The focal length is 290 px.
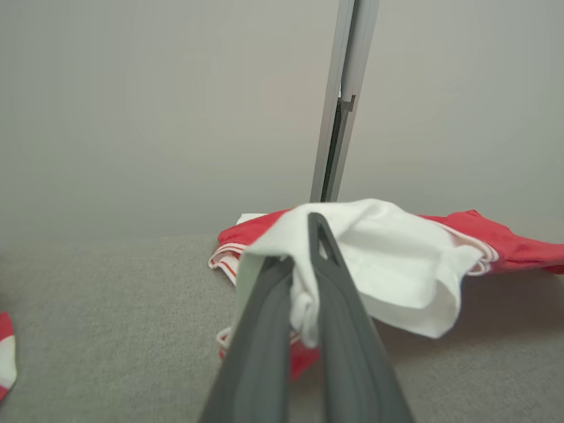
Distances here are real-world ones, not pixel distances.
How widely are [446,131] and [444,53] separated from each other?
0.577 feet

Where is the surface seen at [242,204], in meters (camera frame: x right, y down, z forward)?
(-0.085, -0.015, 0.643)

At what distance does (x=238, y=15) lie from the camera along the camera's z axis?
1.595 ft

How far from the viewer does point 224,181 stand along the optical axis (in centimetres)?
61.3

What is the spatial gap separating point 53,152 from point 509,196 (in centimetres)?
114.7

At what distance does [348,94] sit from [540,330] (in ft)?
1.715

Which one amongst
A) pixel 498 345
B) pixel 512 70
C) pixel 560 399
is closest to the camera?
pixel 560 399

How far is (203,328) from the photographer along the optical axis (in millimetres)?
218

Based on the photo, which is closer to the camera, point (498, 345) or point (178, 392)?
point (178, 392)

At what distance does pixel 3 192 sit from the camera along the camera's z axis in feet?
1.786

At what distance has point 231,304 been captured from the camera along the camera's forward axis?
24.0cm

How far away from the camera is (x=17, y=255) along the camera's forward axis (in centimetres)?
29.5

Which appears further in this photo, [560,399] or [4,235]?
[4,235]

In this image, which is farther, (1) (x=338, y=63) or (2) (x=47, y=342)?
(1) (x=338, y=63)

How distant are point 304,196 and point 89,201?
43.8 cm

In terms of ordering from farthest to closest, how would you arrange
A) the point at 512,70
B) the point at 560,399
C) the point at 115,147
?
the point at 512,70 → the point at 115,147 → the point at 560,399

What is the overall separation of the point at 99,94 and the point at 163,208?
228 mm

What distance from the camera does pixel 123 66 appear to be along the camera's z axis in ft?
1.612

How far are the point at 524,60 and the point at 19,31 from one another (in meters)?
0.994

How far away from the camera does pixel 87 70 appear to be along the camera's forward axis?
0.486m

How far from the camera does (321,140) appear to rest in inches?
24.16

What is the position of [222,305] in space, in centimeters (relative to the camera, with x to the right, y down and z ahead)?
(-4.9, 7.9, 23.9)

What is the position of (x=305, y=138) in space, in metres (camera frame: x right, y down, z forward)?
(0.052, -0.156, 0.601)
